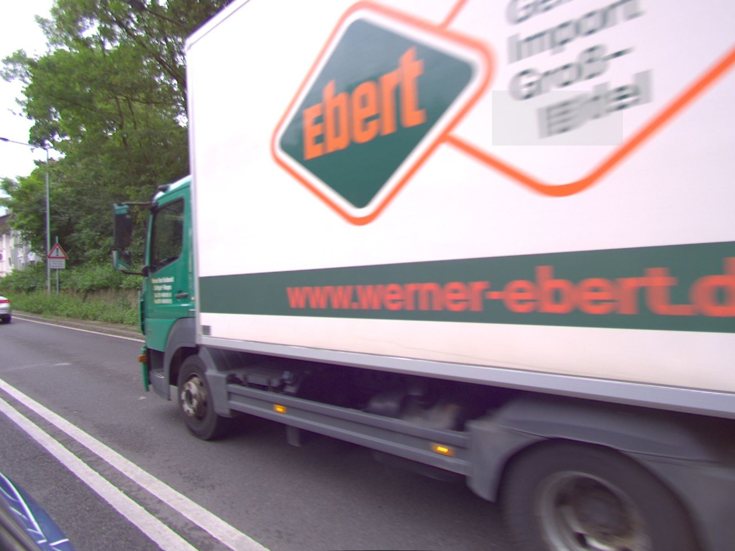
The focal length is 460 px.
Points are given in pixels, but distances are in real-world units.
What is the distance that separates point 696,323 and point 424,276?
3.69 ft

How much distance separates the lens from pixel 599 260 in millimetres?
1744

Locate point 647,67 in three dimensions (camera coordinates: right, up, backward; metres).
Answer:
(1.01, 0.73, -1.61)

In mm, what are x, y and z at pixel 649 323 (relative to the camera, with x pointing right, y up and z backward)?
(1011, -167, -1601)

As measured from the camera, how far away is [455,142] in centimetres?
212

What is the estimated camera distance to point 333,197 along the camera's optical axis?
8.80ft

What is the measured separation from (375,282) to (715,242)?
59.6 inches

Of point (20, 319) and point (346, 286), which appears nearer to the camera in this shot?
point (346, 286)

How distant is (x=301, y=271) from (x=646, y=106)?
2.01 m

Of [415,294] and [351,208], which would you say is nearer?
[415,294]

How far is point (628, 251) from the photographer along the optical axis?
1.67m

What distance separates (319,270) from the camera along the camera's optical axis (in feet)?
9.26

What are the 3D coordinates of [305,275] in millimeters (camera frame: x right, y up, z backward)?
(-383, 1, -2879)

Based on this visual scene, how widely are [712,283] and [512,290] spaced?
732 millimetres

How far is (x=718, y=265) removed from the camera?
1470 millimetres

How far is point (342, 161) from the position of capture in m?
2.62

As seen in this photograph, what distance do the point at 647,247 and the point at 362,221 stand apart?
4.45ft

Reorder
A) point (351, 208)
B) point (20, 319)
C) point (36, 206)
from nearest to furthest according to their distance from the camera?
point (351, 208) < point (20, 319) < point (36, 206)

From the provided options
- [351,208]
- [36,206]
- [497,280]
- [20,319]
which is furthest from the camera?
[36,206]

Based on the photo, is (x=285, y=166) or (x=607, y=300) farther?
(x=285, y=166)

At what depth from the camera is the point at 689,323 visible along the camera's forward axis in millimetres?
1539

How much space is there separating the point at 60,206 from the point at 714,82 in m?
32.7

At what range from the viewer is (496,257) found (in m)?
2.01
